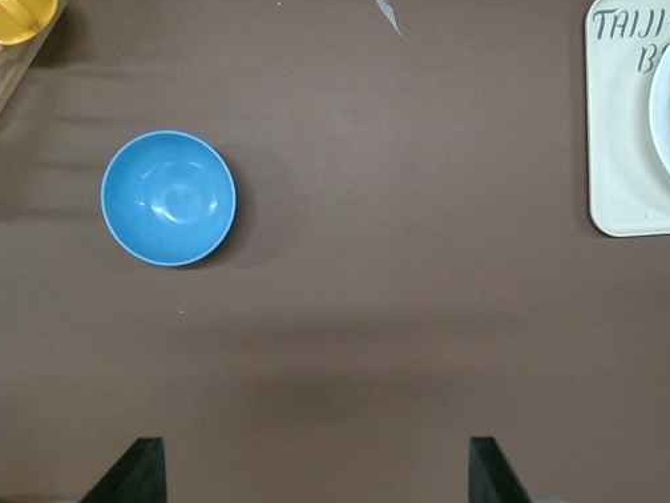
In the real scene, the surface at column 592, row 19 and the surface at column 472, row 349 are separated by 38 cm, point to point.
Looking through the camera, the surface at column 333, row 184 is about 56 cm away.
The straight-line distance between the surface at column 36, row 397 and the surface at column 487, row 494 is 60 cm.
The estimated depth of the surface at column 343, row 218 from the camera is 57 cm.
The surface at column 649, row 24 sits 55 cm from the camera.
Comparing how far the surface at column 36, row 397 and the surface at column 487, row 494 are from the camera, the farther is the surface at column 36, row 397.
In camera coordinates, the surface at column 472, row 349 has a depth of 57 cm.
